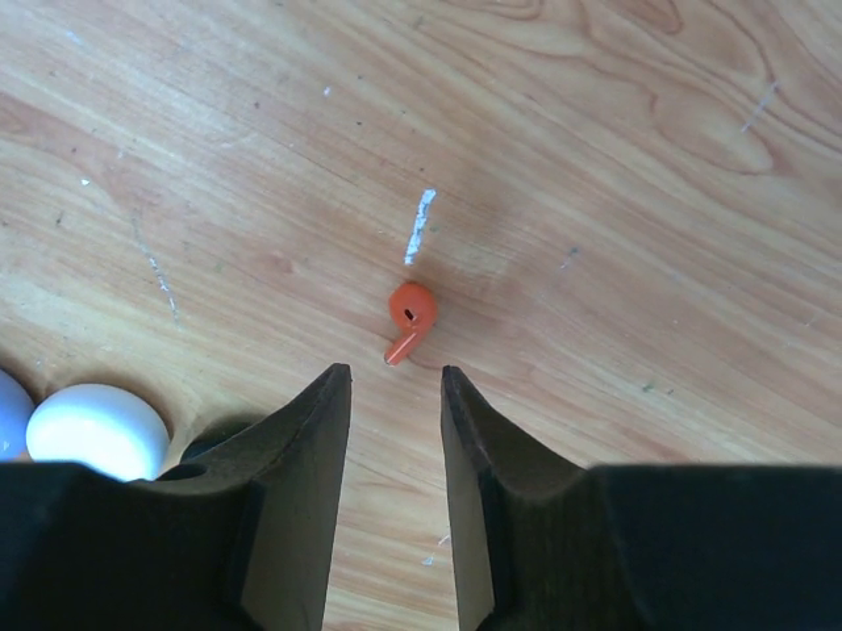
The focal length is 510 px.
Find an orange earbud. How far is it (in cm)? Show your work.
Pixel: (413, 309)
Edge pixels: (395, 323), (432, 326)
Apparent size = sqrt((432 - 395)**2 + (326 - 323)**2) = 37 px
Real size ~ 1.2 cm
Depth = focal length * real size / apparent size = 510 * 1.2 / 37 = 16.5 cm
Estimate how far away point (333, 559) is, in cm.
24.8
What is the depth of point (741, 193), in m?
0.156
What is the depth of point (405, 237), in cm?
16.5
